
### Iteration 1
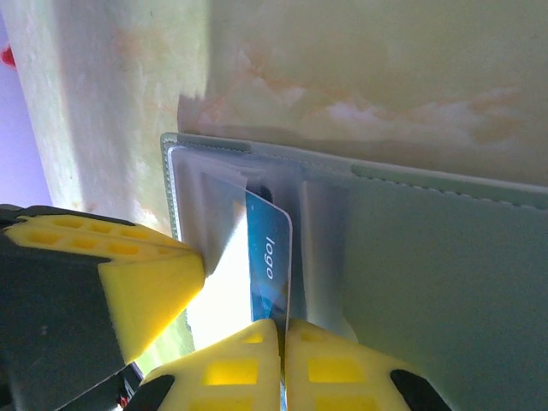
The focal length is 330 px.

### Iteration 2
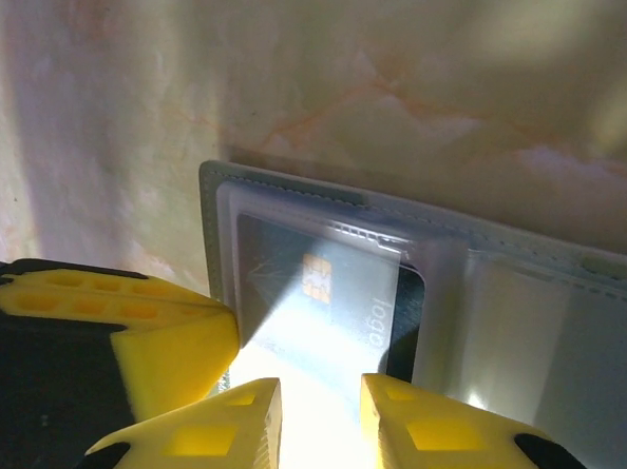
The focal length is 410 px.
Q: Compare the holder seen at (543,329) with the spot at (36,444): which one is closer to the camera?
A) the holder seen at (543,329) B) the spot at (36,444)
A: A) the holder seen at (543,329)
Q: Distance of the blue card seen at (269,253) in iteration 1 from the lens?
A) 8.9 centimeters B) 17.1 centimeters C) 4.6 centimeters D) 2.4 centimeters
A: A) 8.9 centimeters
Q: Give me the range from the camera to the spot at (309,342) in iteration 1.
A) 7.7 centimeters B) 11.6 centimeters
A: A) 7.7 centimeters
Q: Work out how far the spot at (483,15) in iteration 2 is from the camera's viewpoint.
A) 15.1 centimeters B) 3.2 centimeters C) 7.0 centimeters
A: C) 7.0 centimeters
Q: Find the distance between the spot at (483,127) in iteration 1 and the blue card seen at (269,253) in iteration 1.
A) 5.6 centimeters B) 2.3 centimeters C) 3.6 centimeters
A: A) 5.6 centimeters
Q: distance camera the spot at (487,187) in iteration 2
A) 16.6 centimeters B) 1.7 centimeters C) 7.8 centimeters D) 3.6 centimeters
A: C) 7.8 centimeters
